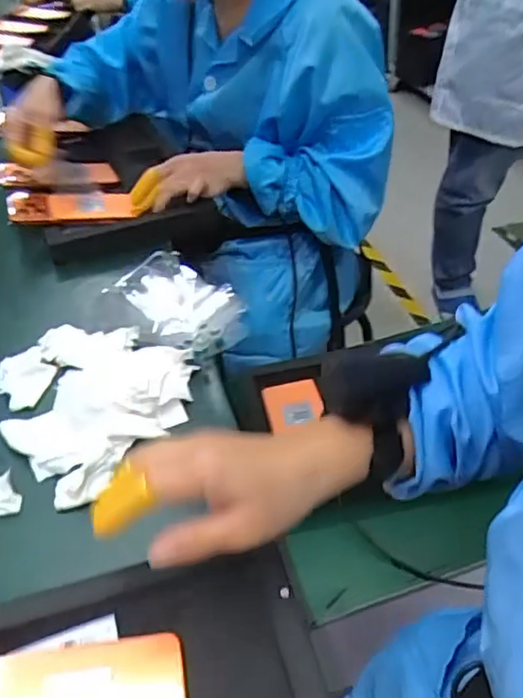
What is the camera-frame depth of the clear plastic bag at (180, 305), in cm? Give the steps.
Edges: (147, 257), (219, 353)
True span across the view ~ 13.6 cm
Span in the image = sqrt((219 - 147)**2 + (353 - 257)**2) = 120 px
Focal length ~ 610 px
Distance from the camera = focal length * true span / span in the image = 610 * 13.6 / 120 = 69.1 cm
